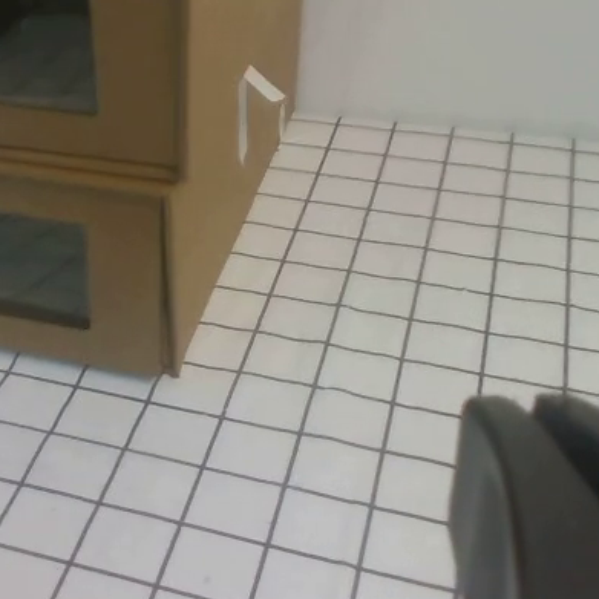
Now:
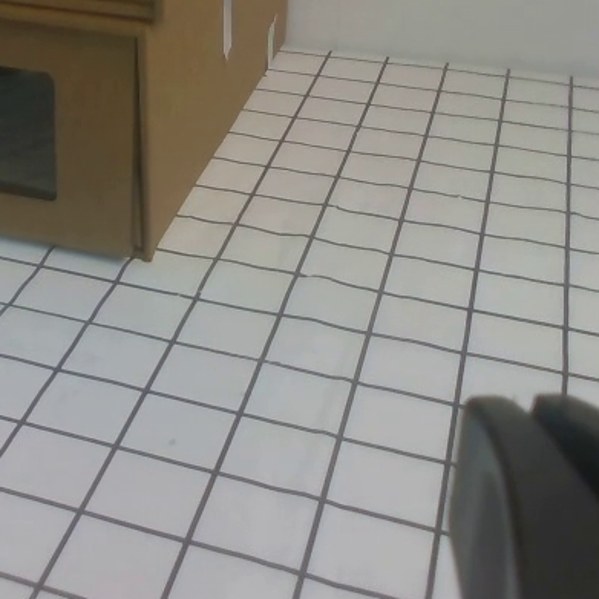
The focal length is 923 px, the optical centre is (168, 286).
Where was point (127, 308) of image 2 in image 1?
[159, 431]
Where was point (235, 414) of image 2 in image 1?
[263, 546]
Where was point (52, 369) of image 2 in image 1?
[94, 503]
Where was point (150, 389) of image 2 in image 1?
[185, 522]
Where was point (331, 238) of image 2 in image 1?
[345, 343]
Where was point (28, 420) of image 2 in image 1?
[75, 561]
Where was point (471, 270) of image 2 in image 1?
[477, 375]
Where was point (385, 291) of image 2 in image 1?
[397, 403]
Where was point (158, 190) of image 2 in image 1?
[182, 314]
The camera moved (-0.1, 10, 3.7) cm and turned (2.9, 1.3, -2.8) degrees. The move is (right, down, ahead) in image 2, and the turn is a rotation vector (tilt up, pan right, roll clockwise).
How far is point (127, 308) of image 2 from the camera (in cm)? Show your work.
Match in image 1: (159, 431)
Lens distortion: small
Corrected for the turn = (159, 431) rotated by (-2.9, -1.3, 2.8) degrees = (130, 478)
Disparity in y = 478 − 308 = 170 px
Pixels from centre = 478 − 286 = 192 px
Depth = (focal length × move down − pixels from centre × move ahead) ÷ disparity = (923 × 10 − 192 × 3.7) ÷ 170 = (9230 − 710.4) ÷ 170 = 8519.6 ÷ 170 = 50.1 cm
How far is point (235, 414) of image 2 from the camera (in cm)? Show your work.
Match in image 1: (263, 546)
Lens distortion: small
Corrected for the turn = (263, 546) rotated by (-2.9, -1.3, 2.8) degrees = (229, 601)
Disparity in y = 601 − 414 = 187 px
Pixels from centre = 601 − 286 = 315 px
Depth = (focal length × move down − pixels from centre × move ahead) ÷ disparity = (923 × 10 − 315 × 3.7) ÷ 187 = (9230 − 1165.5) ÷ 187 = 8064.5 ÷ 187 = 43.1 cm
